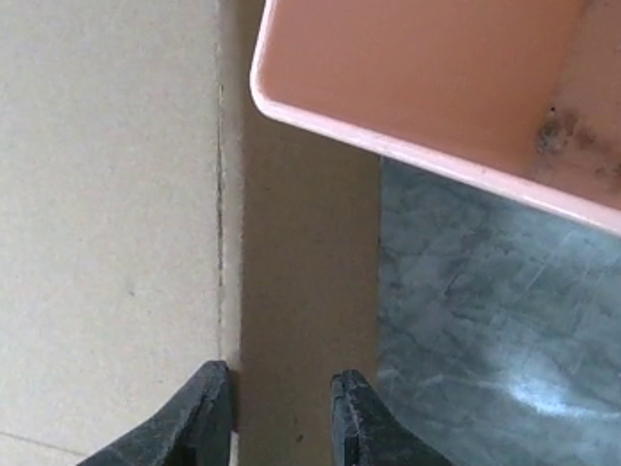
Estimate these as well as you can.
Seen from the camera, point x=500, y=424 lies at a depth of 16.9 cm.
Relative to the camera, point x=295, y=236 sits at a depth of 16.2 cm.
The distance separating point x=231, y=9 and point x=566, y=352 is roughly 10.5 cm.
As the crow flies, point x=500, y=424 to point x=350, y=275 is 5.3 cm.
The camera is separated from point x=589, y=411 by 15.4 cm.
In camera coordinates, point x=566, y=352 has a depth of 15.8 cm.
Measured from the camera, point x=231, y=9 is 15.1 cm away.
